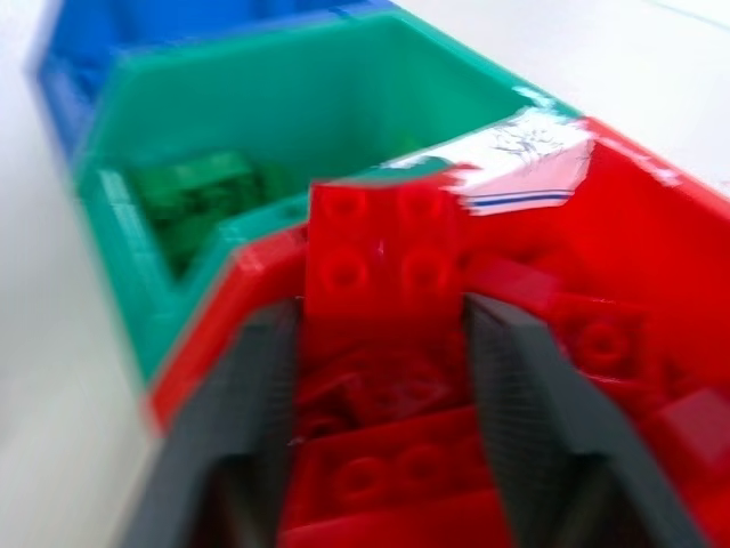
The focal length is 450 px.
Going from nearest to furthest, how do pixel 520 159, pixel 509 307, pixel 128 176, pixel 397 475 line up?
pixel 509 307 → pixel 397 475 → pixel 520 159 → pixel 128 176

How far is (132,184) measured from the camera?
0.640 ft

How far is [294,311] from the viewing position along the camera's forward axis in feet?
0.290

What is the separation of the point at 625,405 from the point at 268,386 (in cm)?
11.5

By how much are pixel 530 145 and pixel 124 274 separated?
15.0cm

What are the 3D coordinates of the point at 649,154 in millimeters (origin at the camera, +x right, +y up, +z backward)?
(105, 43, -162)

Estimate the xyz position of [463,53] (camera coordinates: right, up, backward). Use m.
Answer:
(0.048, 0.100, -0.205)

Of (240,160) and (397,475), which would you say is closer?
(397,475)

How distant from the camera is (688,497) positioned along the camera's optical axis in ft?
0.388

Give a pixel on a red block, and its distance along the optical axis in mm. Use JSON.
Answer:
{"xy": [383, 252], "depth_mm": 93}

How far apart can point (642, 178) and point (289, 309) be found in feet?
0.460

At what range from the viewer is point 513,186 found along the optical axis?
6.13 inches

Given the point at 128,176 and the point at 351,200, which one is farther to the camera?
the point at 128,176

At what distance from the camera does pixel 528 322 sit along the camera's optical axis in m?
0.076

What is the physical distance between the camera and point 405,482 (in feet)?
0.358

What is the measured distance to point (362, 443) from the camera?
0.116 meters

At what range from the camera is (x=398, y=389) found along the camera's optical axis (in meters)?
0.129

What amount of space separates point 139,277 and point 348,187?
0.284ft
